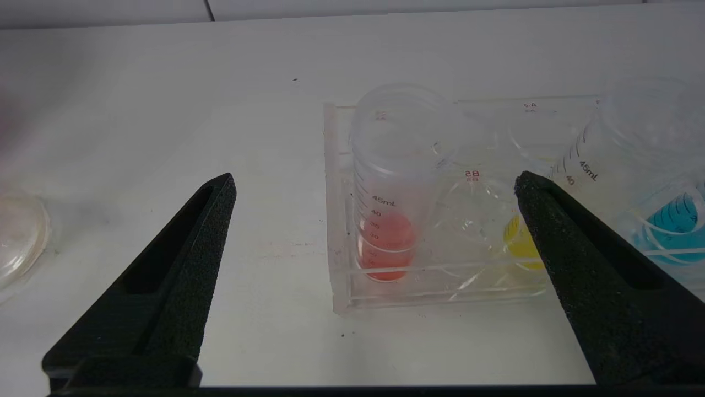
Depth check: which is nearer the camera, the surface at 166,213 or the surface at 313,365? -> The surface at 313,365 is closer.
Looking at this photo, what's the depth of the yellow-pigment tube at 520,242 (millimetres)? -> It's roughly 194 mm from the lens.
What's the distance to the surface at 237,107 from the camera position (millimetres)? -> About 270 mm from the camera.
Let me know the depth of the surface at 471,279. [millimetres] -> Somewhere near 204 mm.
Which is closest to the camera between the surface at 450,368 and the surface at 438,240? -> the surface at 450,368
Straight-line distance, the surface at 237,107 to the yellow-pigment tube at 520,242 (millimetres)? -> Roughly 216 mm in a straight line.
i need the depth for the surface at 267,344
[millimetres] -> 188 mm from the camera.
